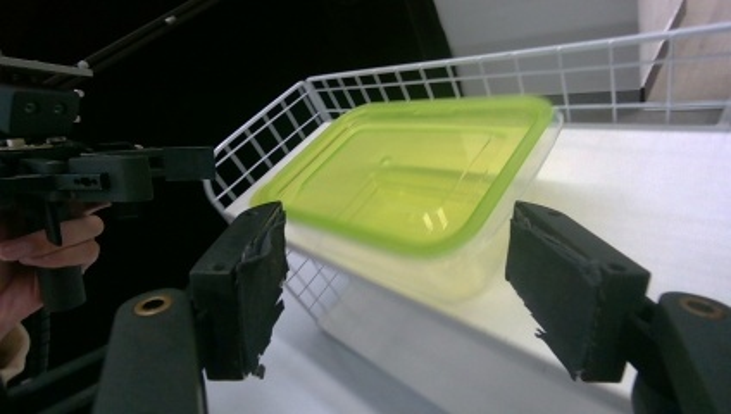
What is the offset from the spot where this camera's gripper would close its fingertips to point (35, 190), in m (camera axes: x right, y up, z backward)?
(-0.178, 0.015, -0.078)

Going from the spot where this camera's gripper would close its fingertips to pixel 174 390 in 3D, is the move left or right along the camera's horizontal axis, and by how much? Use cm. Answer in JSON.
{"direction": "left", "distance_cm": 3.6}

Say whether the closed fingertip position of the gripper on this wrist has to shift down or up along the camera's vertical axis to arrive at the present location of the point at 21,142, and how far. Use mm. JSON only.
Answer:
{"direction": "up", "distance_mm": 47}

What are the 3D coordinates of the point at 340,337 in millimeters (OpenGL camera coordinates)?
(-28, -151, -432)

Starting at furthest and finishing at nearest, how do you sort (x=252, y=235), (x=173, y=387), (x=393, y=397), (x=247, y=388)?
(x=247, y=388) > (x=393, y=397) > (x=252, y=235) > (x=173, y=387)

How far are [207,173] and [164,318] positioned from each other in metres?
0.225

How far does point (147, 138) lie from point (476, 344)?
1066 mm

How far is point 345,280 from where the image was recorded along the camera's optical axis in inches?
19.43

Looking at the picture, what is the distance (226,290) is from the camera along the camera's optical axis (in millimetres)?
72

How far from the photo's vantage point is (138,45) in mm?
1004

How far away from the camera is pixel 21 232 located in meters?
0.236

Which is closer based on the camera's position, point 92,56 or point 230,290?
point 230,290

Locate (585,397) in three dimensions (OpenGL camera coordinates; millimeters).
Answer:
(171, -148, -288)

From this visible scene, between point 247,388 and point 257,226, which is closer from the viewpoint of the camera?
point 257,226

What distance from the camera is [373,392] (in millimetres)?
379

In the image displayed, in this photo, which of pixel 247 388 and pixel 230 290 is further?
pixel 247 388

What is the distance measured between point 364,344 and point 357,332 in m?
0.019

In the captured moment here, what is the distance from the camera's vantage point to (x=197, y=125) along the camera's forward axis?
1153 millimetres

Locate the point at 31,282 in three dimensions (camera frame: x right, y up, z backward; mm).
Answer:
(-240, -54, -268)

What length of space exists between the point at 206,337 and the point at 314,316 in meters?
0.406

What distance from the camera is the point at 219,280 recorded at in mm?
71

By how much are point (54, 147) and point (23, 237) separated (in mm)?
60

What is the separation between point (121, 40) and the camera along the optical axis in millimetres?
972

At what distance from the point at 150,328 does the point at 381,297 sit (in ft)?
1.303

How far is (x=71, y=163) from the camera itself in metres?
0.196

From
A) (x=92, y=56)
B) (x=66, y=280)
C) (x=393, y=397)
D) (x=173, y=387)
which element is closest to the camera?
(x=173, y=387)

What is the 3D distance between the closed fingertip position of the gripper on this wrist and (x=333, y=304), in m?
0.383
